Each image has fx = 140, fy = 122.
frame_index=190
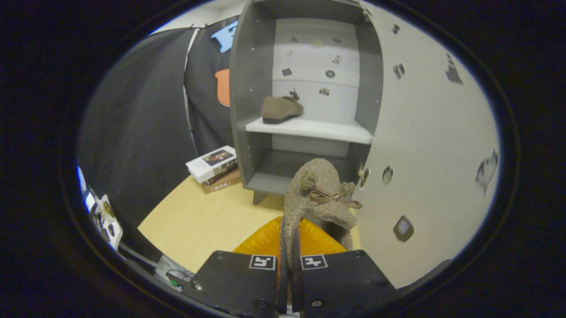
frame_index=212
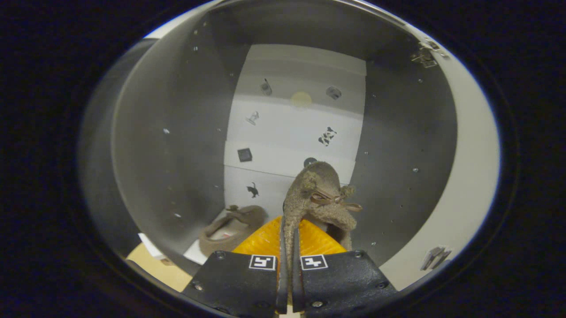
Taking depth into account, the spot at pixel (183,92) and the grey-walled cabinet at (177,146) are 10.6 cm apart.
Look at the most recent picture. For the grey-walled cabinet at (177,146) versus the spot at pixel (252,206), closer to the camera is the grey-walled cabinet at (177,146).
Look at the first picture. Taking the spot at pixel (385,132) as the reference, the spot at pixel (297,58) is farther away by 16.1 cm.
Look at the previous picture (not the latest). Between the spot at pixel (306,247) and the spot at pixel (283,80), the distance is 60.2 cm.
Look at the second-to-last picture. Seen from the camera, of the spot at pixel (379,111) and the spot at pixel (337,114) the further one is the spot at pixel (337,114).
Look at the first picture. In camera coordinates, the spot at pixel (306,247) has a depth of 8.8 cm.
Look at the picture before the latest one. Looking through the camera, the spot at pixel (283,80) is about 48.3 cm away.
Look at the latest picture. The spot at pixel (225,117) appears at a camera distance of 33.0 cm.
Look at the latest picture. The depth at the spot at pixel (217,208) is 36.6 cm.
